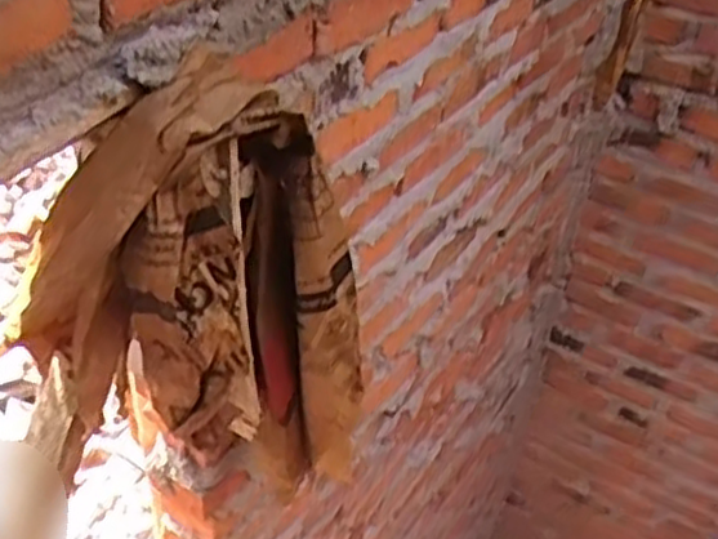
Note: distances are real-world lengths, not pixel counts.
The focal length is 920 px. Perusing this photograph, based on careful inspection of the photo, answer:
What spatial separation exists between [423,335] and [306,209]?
0.637 metres

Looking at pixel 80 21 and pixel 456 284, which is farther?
pixel 456 284

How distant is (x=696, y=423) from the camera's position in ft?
5.922

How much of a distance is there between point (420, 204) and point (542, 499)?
1.252 metres

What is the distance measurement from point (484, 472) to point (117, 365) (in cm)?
141.4

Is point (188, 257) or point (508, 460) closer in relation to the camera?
point (188, 257)

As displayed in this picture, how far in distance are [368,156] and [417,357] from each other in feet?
1.374

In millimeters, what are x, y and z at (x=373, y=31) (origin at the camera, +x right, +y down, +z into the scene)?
(12, -210, 809)

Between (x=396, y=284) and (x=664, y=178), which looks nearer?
(x=396, y=284)

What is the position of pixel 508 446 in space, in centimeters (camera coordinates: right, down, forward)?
(33.1, 39.3, 203.7)

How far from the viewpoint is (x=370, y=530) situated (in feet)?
4.576

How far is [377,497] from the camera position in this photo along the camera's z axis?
1352mm

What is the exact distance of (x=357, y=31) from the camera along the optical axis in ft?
2.559

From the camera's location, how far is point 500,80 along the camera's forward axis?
1.151 metres

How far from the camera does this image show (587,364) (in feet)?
6.096

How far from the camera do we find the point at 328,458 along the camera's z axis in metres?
0.787

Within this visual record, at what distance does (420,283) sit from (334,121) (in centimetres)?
40.1

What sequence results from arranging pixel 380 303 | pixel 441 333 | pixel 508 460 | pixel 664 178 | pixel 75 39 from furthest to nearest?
pixel 508 460
pixel 664 178
pixel 441 333
pixel 380 303
pixel 75 39

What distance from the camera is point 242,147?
62.2cm

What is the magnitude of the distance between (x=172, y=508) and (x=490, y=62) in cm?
62.5

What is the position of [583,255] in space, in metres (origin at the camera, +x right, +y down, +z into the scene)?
(0.422, -0.025, 1.731)

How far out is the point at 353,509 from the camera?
129.6 cm

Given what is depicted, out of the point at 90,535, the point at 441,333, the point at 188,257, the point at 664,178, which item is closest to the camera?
the point at 188,257
